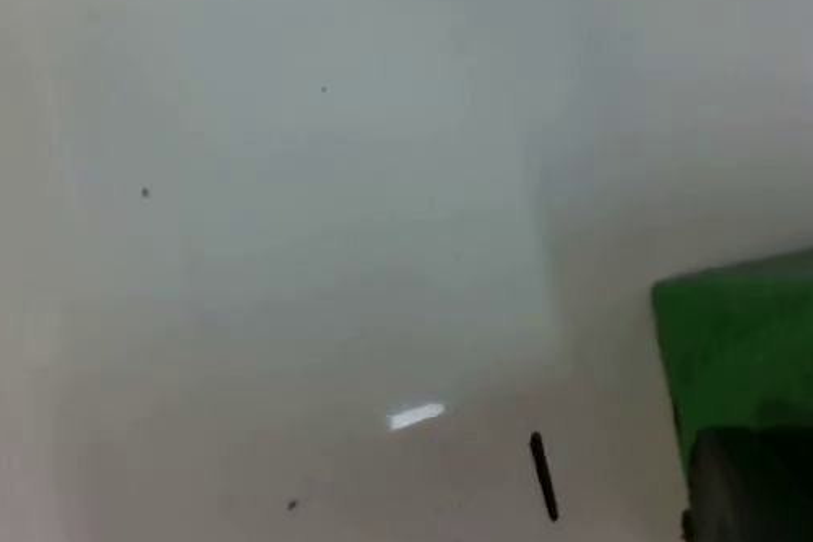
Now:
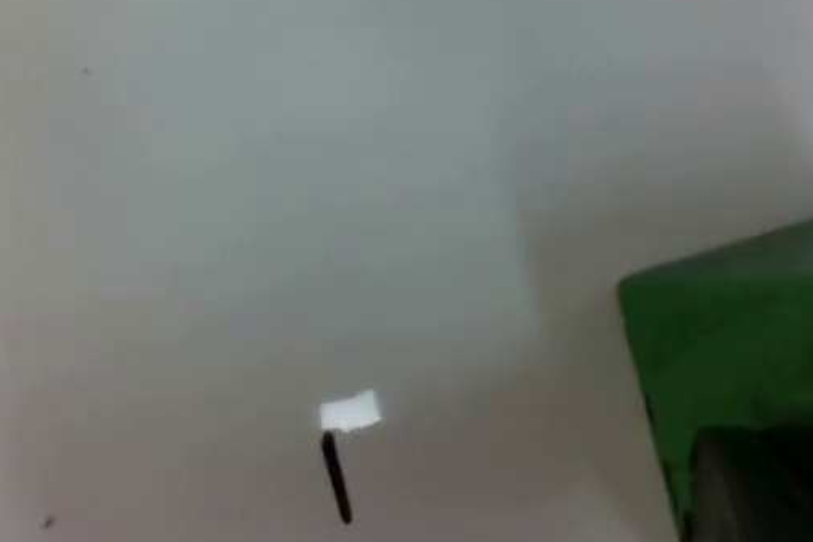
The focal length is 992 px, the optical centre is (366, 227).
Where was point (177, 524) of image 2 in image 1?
[385, 517]
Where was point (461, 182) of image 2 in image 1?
[645, 200]
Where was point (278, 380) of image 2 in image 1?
[475, 384]
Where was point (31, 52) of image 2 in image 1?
[260, 71]
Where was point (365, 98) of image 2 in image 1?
[557, 117]
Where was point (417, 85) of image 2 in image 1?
[605, 105]
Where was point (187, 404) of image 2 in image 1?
[394, 404]
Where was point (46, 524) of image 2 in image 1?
[269, 511]
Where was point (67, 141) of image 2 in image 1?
[290, 155]
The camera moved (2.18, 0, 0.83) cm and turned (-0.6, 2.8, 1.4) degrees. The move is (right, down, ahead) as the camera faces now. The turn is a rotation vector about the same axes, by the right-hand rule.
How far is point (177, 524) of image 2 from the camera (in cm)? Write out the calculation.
In image 1: (385, 517)
Lens distortion: small
Without the rotation = (385, 517) rotated by (0.6, -2.8, -1.4) degrees = (343, 506)
Shift in x = 343 − 177 = 166 px
Pixels from centre = 343 − 366 = -23 px
Depth = (focal length × move right − pixels from centre × move ahead) / shift = (992 × 2.18 − (-23) × 0.83) / 166 = (2162.56 − (-19.09)) / 166 = 2181.65 / 166 = 13.1 cm
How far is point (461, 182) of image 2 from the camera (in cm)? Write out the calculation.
In image 1: (645, 200)
Lens distortion: small
Without the rotation = (645, 200) rotated by (0.6, -2.8, -1.4) degrees = (593, 184)
Shift in x = 593 − 461 = 132 px
Pixels from centre = 593 − 366 = 227 px
Depth = (focal length × move right − pixels from centre × move ahead) / shift = (992 × 2.18 − 227 × 0.83) / 132 = (2162.56 − 188.41) / 132 = 1974.15 / 132 = 15.0 cm
